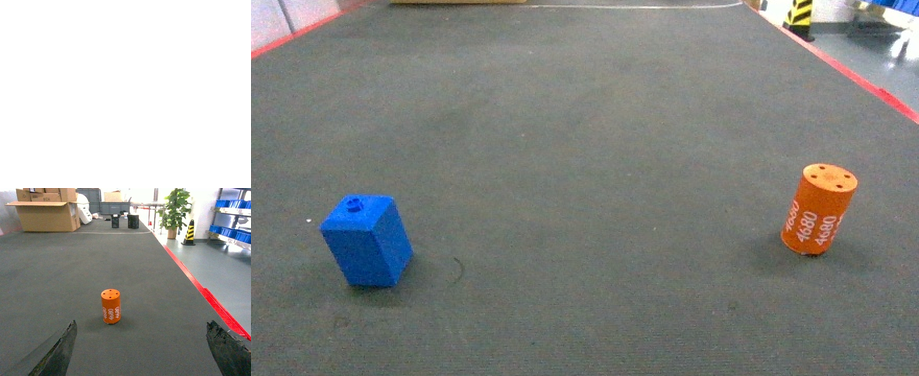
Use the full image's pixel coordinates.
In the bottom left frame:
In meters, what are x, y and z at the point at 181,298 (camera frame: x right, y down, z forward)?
(0.173, 0.042, 0.499)

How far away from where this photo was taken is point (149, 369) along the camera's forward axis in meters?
0.293

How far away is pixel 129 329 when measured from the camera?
380mm

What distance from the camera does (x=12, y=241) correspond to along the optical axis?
113.3cm

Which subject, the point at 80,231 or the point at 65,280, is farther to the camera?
the point at 80,231

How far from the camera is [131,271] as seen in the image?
2.260ft

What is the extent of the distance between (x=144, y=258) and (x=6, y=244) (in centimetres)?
95.2

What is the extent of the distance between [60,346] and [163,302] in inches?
16.94

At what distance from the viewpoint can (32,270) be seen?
0.689 meters

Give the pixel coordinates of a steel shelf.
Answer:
(229, 212)

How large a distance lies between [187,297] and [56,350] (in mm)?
490

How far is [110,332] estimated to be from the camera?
0.370 metres

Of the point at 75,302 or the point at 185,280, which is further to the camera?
the point at 185,280

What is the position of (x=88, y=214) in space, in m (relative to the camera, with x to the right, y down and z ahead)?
(-0.477, -0.882, 1.928)

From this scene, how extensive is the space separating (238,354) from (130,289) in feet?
1.560

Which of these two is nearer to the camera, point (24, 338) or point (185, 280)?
point (24, 338)

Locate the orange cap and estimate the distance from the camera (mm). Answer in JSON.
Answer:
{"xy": [110, 306], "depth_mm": 367}

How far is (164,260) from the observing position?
0.812 m

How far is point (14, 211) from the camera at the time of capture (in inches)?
59.03
